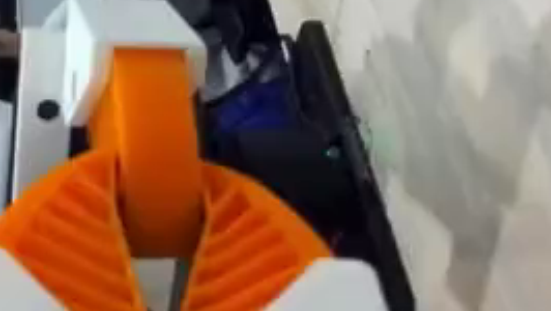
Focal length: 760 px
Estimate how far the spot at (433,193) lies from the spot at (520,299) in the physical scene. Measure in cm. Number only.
7.1
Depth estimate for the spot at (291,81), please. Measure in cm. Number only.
50.4
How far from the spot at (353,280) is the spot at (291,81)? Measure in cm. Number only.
36.5
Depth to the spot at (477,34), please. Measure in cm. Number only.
33.4
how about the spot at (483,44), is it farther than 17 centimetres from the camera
yep
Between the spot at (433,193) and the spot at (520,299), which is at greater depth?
spot at (433,193)
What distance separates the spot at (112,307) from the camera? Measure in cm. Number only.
14.2
